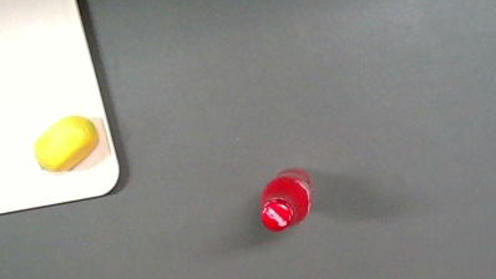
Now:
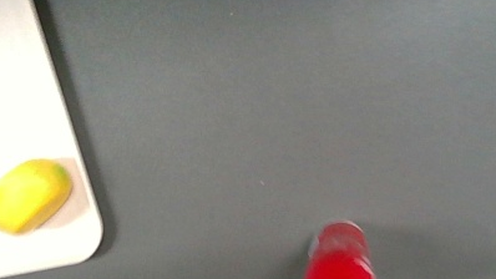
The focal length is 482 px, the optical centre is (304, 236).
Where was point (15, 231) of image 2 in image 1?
[55, 169]
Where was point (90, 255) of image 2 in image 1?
[108, 191]
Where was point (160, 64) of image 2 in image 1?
[166, 50]
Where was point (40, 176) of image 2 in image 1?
[76, 128]
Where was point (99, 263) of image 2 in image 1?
[115, 197]
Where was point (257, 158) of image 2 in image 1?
[234, 120]
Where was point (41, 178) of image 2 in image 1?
[77, 129]
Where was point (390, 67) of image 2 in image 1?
[330, 57]
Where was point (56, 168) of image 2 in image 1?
[88, 123]
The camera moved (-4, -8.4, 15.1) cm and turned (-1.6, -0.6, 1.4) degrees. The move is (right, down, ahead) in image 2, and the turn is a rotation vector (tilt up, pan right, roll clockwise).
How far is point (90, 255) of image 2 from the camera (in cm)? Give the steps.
In image 1: (108, 191)
Lens distortion: small
Without the rotation = (108, 191) rotated by (1.6, 0.6, -1.4) degrees = (112, 182)
Disparity in y = 182 - 255 = -73 px
Pixels from centre = 182 - 236 = -54 px
Depth = (focal length * move down - pixels from centre * move ahead) / disparity = (482 * (-8.4) - (-54) * 15.1) / (-73) = (-4048.8 - (-815.4)) / (-73) = -3233.4 / (-73) = 44.3 cm
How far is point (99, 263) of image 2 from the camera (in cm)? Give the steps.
In image 1: (115, 197)
Lens distortion: small
Without the rotation = (115, 197) rotated by (1.6, 0.6, -1.4) degrees = (119, 188)
Disparity in y = 188 - 263 = -75 px
Pixels from centre = 188 - 236 = -48 px
Depth = (focal length * move down - pixels from centre * move ahead) / disparity = (482 * (-8.4) - (-48) * 15.1) / (-75) = (-4048.8 - (-724.8)) / (-75) = -3324 / (-75) = 44.3 cm
